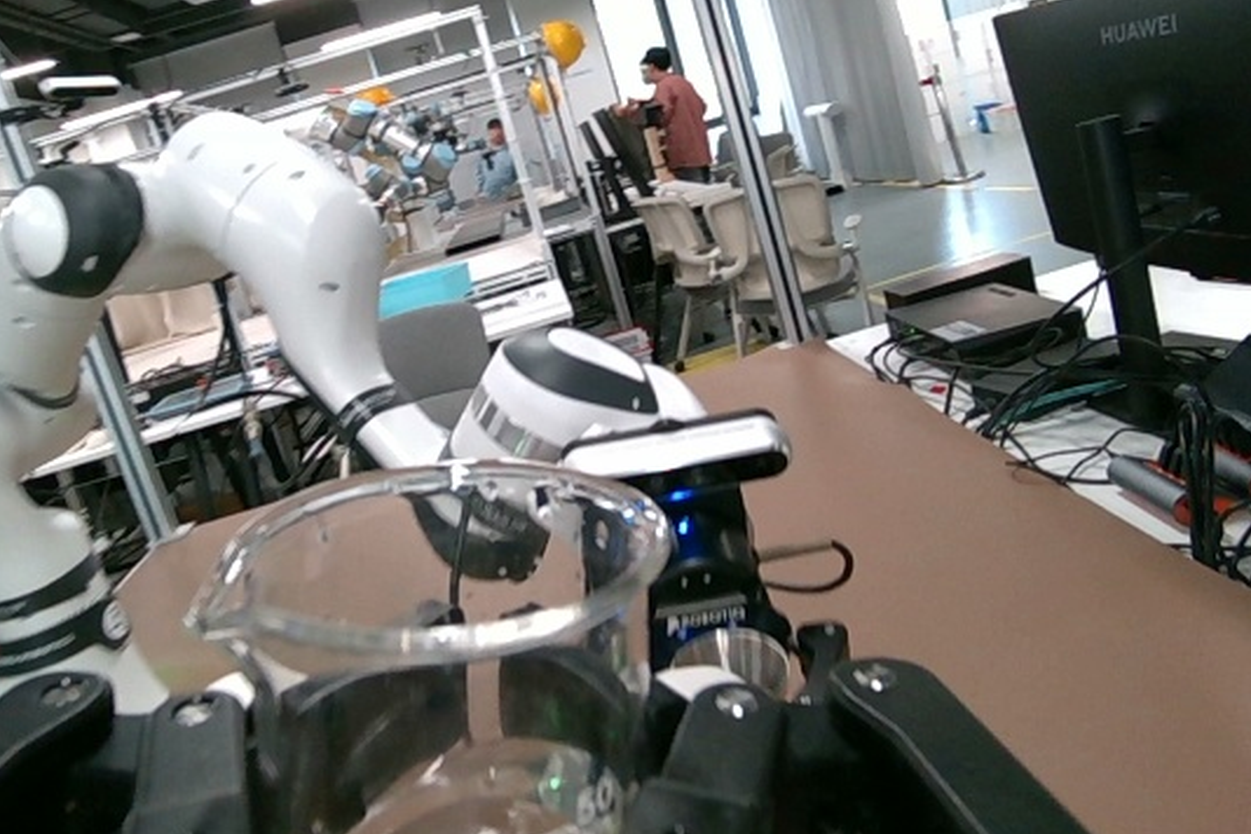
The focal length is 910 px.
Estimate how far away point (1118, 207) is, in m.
0.934
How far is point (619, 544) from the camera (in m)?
0.130
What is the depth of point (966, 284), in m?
1.472
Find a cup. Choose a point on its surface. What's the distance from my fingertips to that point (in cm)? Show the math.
Where the fingertips would meet: pixel (488, 615), depth ≈ 16.4 cm
Cup: pixel (441, 631), depth ≈ 9.9 cm
Forward = object depth - fingertip depth = 9.9 - 16.4 = -6.5 cm
Right of the fingertips ≈ -0.1 cm
Down from the fingertips ≈ -2.2 cm
Straight-line distance = √(forward² + right² + down²) = √((-6.5)² + (-0.1)² + (-2.2)²) = 6.9 cm
